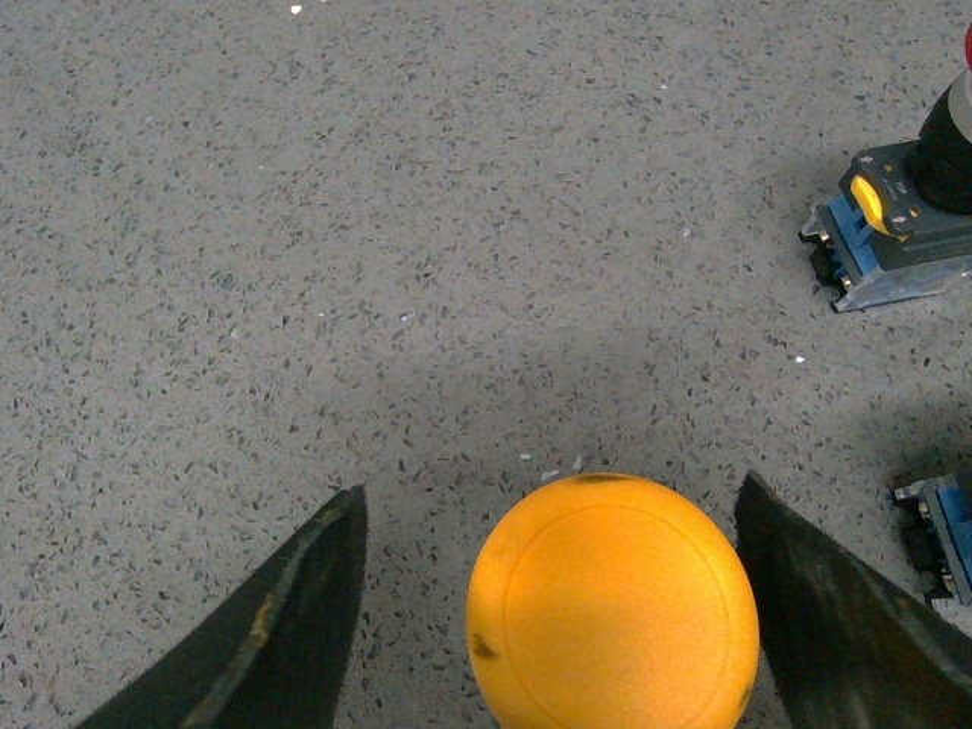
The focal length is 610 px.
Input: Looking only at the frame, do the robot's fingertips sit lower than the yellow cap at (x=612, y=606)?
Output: no
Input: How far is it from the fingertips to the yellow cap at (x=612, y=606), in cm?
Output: 3.0 cm
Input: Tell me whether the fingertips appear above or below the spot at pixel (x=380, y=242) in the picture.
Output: below
